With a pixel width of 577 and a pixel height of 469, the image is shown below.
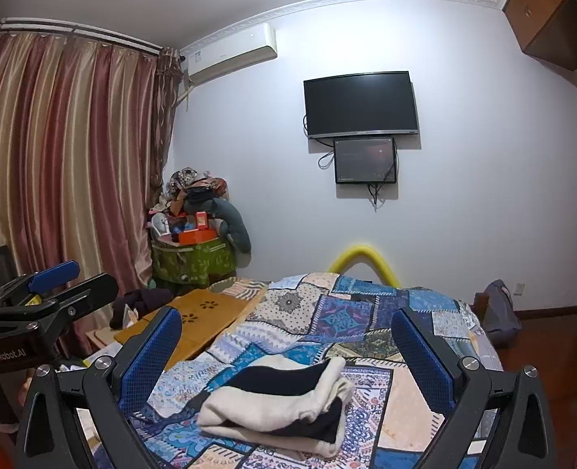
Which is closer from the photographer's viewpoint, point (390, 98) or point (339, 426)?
point (339, 426)

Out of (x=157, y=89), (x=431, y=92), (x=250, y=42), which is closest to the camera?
(x=431, y=92)

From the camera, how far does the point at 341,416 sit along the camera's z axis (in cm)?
28.7

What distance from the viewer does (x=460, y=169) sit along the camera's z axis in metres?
1.322

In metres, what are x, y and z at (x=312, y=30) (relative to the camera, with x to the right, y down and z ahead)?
(0.192, -1.605, 1.486)

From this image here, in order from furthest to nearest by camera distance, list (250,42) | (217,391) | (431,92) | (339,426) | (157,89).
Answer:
(157,89) → (250,42) → (431,92) → (217,391) → (339,426)

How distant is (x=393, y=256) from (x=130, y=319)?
158.0 cm

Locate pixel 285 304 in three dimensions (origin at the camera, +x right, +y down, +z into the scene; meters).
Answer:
(-0.011, 0.260, 0.907)

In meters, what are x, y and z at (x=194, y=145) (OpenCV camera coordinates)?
(-0.861, -0.823, 2.086)

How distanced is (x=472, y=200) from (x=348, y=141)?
3.050ft

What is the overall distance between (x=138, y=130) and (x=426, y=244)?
2.437 meters

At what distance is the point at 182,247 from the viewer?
1.689m

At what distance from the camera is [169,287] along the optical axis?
1.838 metres

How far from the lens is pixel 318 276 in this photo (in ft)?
3.475

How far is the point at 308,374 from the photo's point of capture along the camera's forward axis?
14.75 inches

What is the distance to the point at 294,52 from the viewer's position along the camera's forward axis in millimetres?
1585

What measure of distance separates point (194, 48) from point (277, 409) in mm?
2758

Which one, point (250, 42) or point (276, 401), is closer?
point (276, 401)

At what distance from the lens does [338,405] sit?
0.292 meters

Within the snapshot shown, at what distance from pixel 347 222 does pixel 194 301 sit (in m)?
1.118

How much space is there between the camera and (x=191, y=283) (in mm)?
1714

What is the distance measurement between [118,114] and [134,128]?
21.7 cm

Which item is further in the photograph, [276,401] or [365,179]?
[365,179]
